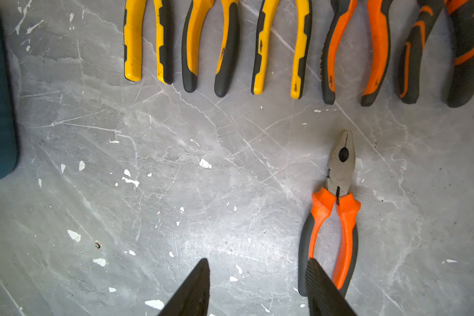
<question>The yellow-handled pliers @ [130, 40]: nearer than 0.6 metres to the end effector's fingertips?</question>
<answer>Yes.</answer>
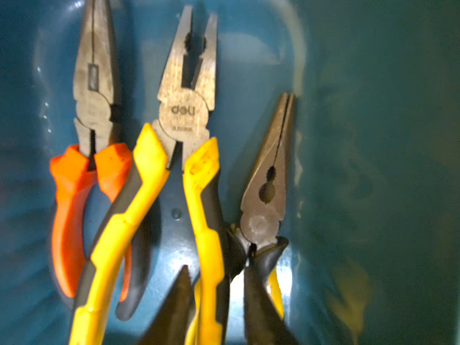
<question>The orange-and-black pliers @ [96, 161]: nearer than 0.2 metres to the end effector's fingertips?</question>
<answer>Yes.</answer>
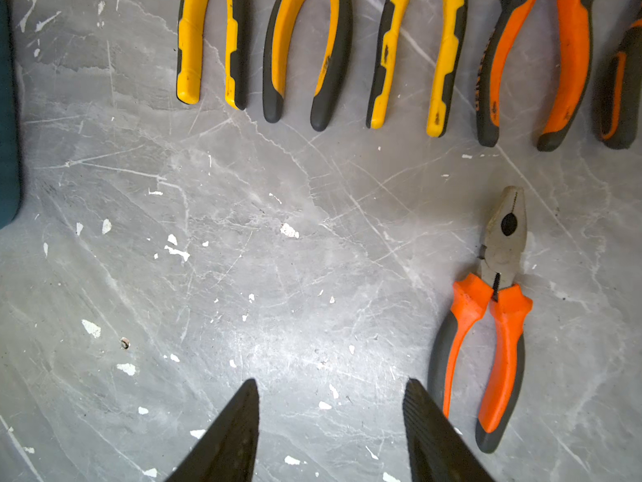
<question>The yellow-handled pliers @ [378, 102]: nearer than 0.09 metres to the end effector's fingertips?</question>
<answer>No.</answer>
